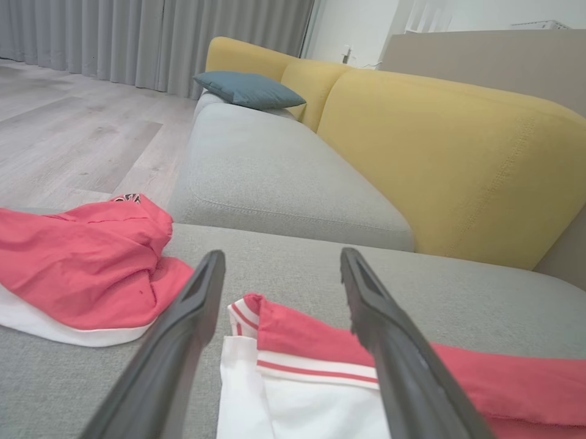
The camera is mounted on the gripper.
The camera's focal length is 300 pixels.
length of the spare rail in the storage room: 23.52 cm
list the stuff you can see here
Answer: A sofa with grey seats and yellow back cushions, a blue pillow, red and white fabric items, a grey curtain, a light wood floor and two dark gripper fingers.
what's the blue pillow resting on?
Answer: the grey sofa seat
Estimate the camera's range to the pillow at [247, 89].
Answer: About 1.58 metres.
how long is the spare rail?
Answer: The spare rail is 23.52 cm long.
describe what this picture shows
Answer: A gripper with two dark fingers is over a grey sofa where red and white clothes or cloths are lying, with yellow cushions and a curtain behind.
